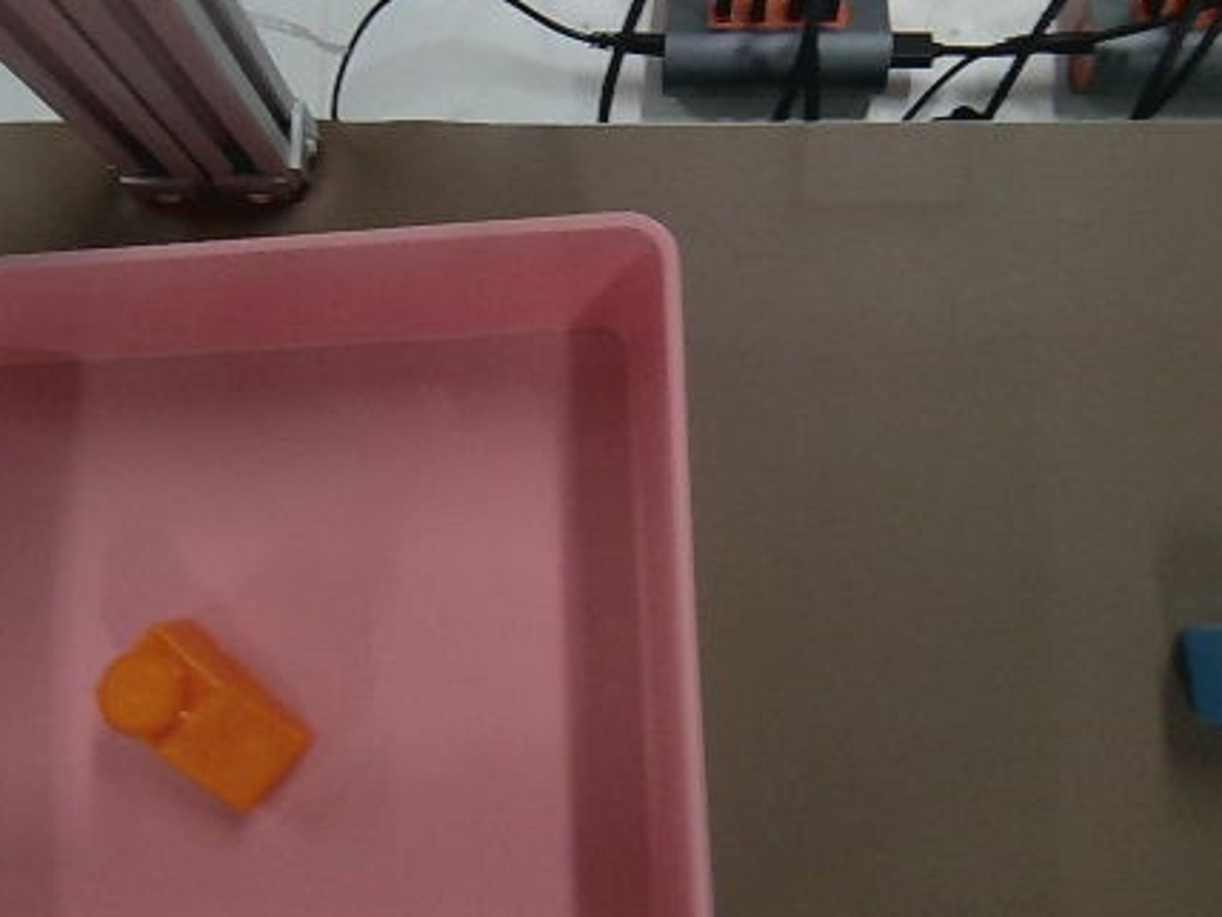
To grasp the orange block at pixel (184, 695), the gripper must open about 1.5 inches.
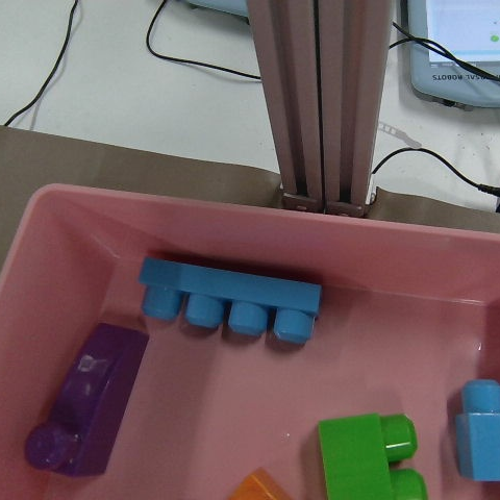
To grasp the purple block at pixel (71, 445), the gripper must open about 1.7 inches.
